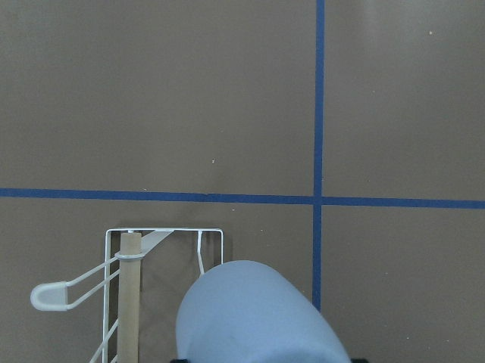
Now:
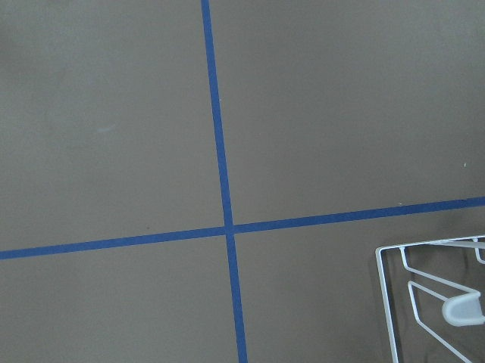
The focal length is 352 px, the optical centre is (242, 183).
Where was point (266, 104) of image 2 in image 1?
[30, 67]
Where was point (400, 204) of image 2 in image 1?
[144, 189]
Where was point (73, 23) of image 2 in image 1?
out of view
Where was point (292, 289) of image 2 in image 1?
[22, 257]
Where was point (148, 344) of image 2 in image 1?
out of view
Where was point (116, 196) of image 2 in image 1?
out of view
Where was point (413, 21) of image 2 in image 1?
[196, 9]
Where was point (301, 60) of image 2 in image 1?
[76, 28]
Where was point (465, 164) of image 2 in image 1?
[213, 160]
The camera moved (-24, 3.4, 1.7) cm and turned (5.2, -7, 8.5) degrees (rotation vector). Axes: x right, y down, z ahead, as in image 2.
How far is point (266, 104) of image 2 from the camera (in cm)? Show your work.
Match in image 1: (30, 67)
Lens distortion: small
With the camera's turn undone = (30, 67) rotated by (-5.2, 7, -8.5) degrees = (77, 134)
Parallax in x = 77 - 266 = -189 px
Pixels from centre = 77 - 242 = -165 px
Depth = (focal length · move right - pixels from centre · move ahead) / parallax = (352 · (-24) - (-165) · 1.7) / (-189) = (-8448 - (-280.5)) / (-189) = -8167.5 / (-189) = 43.2 cm
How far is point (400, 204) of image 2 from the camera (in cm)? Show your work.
Match in image 1: (144, 189)
Lens distortion: small
With the camera's turn undone = (144, 189) rotated by (-5.2, 7, -8.5) degrees = (193, 232)
Parallax in x = 193 - 400 = -207 px
Pixels from centre = 193 - 242 = -49 px
Depth = (focal length · move right - pixels from centre · move ahead) / parallax = (352 · (-24) - (-49) · 1.7) / (-207) = (-8448 - (-83.3)) / (-207) = -8364.7 / (-207) = 40.4 cm
